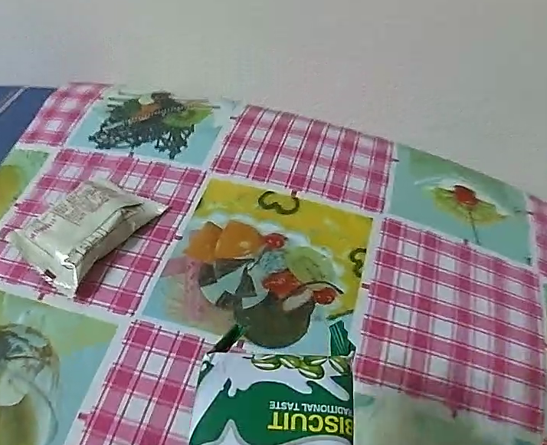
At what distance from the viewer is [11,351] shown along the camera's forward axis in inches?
9.05

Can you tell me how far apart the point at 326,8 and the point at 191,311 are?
24.7cm

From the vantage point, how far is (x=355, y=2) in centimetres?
32.9

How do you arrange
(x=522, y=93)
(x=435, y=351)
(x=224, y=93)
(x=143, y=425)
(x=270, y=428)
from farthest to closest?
(x=224, y=93) → (x=522, y=93) → (x=435, y=351) → (x=143, y=425) → (x=270, y=428)

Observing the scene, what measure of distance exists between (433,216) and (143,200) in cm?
20.1

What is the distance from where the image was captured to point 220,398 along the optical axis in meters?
0.107

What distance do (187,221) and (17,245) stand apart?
0.361 ft

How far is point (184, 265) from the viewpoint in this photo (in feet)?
0.915

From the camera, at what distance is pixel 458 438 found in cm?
21.9

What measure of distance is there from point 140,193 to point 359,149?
0.167 metres

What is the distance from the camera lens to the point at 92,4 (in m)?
0.375

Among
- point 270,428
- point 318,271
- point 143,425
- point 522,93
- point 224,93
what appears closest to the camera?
point 270,428

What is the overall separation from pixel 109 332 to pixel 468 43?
1.049 feet

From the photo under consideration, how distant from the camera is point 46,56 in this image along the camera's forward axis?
419 mm

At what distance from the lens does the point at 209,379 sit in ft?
0.361

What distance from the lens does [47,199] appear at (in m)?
0.313

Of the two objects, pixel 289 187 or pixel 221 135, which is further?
pixel 221 135

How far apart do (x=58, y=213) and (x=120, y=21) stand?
8.01 inches

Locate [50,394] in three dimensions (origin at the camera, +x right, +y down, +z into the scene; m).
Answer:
(-0.118, 0.084, 0.214)

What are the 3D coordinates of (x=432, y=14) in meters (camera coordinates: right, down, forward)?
(0.115, -0.164, 0.318)

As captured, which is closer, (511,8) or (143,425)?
(143,425)

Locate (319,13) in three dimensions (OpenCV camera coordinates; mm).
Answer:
(35, -165, 341)
